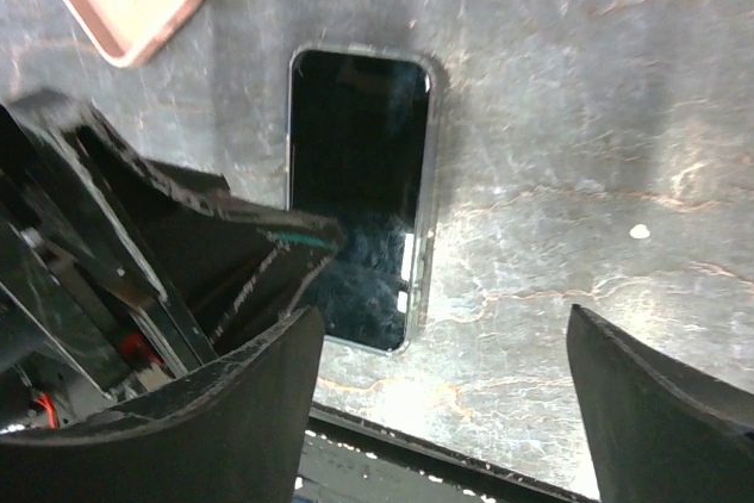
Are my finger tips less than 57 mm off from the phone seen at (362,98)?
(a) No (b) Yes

a

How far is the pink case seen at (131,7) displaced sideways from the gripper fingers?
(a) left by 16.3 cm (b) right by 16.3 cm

a

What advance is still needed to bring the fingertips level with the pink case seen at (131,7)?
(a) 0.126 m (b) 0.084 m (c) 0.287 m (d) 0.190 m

d

